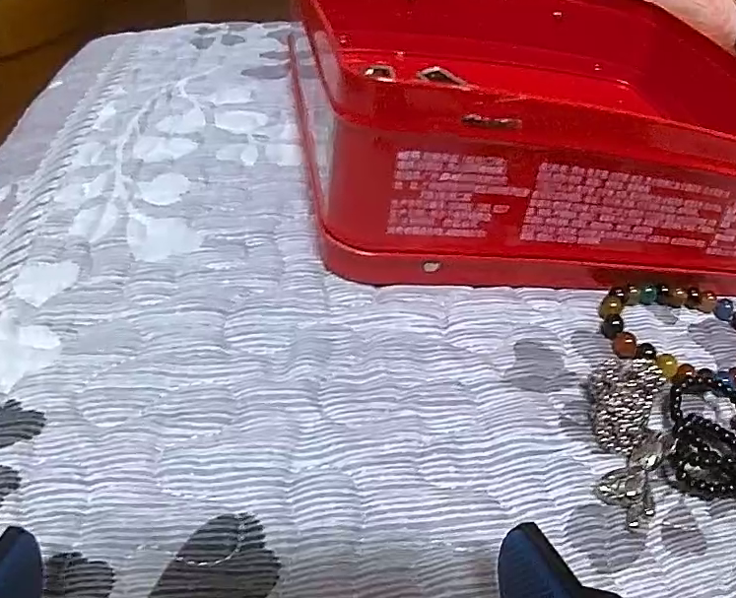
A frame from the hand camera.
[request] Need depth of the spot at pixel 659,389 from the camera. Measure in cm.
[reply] about 17.4 cm
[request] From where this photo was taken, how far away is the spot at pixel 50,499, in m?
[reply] about 0.121 m
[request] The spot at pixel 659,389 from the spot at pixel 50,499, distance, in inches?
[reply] about 6.9 in
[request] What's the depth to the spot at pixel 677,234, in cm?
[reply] about 19.5 cm
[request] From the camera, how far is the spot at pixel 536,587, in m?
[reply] about 0.094 m
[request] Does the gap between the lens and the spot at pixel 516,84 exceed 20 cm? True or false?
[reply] true
